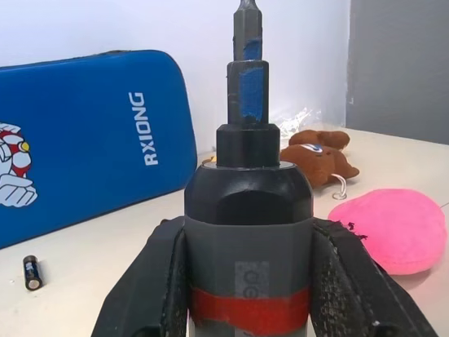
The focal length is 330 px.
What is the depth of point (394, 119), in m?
0.747
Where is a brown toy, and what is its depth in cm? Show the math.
Position in the image: (339, 139)
Edge pixels: (293, 135), (348, 141)
Size in the image = √((348 − 293)² + (141 − 135)²) = 55 px
Physical size ≈ 8.9 cm
Depth = focal length × physical size / size in the image = 330 × 8.9 / 55 = 53.4 cm
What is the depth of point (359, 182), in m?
0.442
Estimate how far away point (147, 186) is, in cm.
46.1
